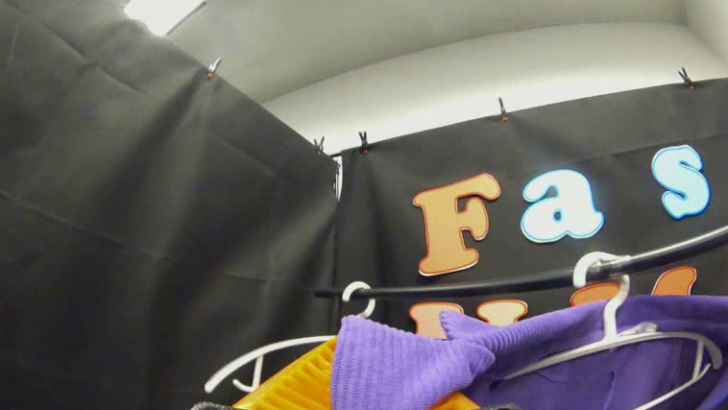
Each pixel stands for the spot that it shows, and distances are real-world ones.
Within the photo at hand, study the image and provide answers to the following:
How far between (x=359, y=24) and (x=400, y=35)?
0.316 meters

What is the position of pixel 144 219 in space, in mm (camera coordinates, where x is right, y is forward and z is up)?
(-474, 543, -42)

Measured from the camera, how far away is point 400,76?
6.706 feet

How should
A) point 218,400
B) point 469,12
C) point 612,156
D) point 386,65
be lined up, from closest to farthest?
point 218,400 < point 612,156 < point 469,12 < point 386,65

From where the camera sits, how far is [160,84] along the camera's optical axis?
0.623m

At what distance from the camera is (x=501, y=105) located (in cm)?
94.5

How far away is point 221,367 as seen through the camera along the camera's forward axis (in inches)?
22.86

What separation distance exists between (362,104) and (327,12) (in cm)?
81.2

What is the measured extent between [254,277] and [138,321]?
0.354 metres

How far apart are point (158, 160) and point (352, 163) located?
780mm

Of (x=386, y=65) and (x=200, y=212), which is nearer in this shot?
(x=200, y=212)

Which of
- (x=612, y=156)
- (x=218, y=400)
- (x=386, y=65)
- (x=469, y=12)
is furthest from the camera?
(x=386, y=65)

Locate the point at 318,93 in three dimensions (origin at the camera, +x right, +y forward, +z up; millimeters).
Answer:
(-391, 2454, 1081)

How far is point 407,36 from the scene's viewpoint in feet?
6.265

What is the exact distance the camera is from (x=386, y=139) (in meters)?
1.194

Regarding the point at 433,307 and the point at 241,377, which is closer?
the point at 241,377

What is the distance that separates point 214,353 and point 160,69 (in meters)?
0.840

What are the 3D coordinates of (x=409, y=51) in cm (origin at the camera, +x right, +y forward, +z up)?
(35.8, 207.8, 133.9)

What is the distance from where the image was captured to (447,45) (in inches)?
76.54

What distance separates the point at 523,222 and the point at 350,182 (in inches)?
26.78

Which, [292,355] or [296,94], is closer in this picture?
[292,355]

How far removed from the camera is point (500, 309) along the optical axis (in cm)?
69.6

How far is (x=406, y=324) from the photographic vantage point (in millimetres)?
850
